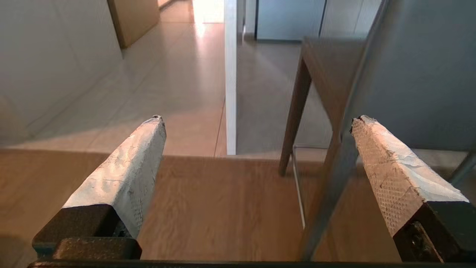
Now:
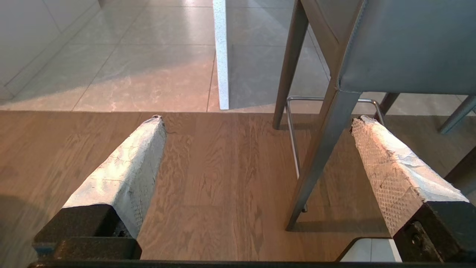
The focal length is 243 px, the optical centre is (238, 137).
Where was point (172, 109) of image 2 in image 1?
[181, 152]
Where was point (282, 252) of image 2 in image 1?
out of view
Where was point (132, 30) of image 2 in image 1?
[149, 78]
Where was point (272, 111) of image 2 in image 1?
[278, 157]
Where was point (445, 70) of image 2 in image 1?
[438, 129]
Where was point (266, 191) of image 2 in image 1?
[271, 240]
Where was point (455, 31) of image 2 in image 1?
[441, 96]
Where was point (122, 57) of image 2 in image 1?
[137, 102]
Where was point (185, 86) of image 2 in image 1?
[194, 131]
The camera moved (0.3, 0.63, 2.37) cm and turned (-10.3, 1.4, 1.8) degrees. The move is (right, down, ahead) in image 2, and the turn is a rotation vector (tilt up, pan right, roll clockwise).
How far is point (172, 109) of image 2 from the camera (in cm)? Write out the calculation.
In image 1: (181, 152)
Lens distortion: small
Corrected for the turn = (181, 152) rotated by (10.3, -1.4, -1.8) degrees = (174, 110)
Shift in x = 174 - 172 = 2 px, too small to triangulate
Depth by eye: about 107.7 cm
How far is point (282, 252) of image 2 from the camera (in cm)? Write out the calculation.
In image 1: out of view, so can't triangulate
Depth by eye: about 69.7 cm
